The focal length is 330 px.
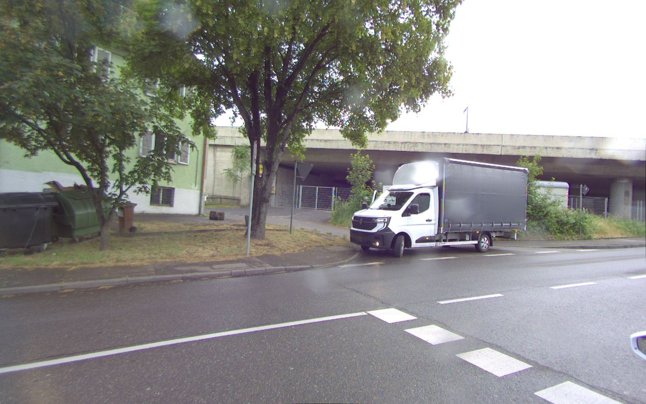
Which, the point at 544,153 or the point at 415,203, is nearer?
the point at 415,203

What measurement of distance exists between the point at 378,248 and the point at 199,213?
36.0 feet

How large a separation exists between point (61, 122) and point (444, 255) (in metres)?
11.2

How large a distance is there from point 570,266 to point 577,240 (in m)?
8.87

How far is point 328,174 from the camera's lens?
47241 mm

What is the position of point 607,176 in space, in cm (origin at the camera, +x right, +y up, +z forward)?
(2669, 258, 3134)

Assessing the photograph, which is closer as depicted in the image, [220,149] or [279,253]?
[279,253]

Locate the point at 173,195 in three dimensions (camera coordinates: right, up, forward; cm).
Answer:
(-785, 45, 1713)

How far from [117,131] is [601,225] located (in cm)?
2510

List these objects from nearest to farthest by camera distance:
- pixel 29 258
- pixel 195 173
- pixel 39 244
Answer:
1. pixel 29 258
2. pixel 39 244
3. pixel 195 173

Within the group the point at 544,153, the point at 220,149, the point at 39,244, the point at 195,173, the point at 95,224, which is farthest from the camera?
the point at 220,149

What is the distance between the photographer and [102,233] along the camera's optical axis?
8.79m

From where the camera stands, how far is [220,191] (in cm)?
3241

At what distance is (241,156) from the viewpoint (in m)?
32.0

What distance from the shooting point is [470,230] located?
43.1 feet

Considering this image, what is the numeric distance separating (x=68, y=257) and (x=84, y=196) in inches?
81.9

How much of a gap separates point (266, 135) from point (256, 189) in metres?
1.83

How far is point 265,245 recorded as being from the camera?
413 inches

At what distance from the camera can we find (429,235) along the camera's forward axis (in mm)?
11309

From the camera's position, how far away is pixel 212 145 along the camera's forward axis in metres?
32.7

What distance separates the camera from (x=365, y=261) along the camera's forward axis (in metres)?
9.18

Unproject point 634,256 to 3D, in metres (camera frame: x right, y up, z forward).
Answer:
(10.78, -1.74, 11.56)

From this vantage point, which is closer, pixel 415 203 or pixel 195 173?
pixel 415 203
